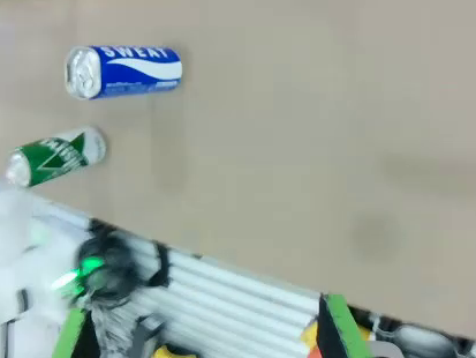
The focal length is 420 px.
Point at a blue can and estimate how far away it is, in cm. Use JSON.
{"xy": [123, 71], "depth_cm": 38.1}
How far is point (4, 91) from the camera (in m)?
0.649
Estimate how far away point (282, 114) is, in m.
0.419
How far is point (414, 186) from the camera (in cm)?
36.8
